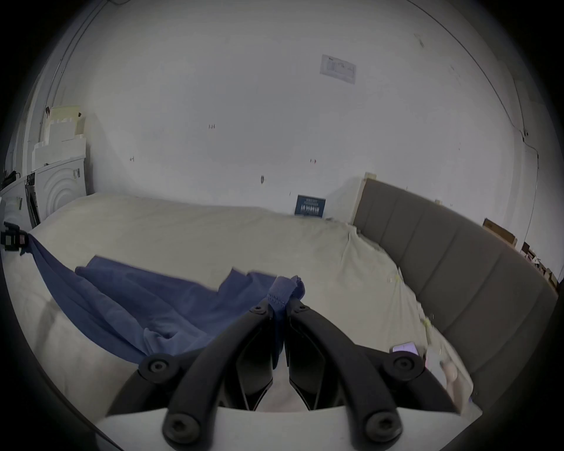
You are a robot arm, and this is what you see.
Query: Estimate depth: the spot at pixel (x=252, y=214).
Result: 87 centimeters
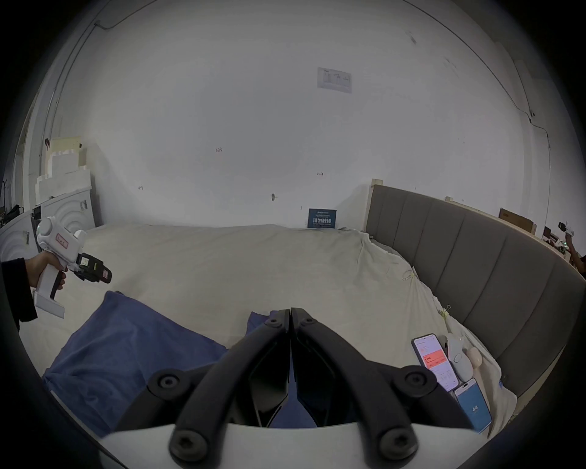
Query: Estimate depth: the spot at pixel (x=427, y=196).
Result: 52 centimeters
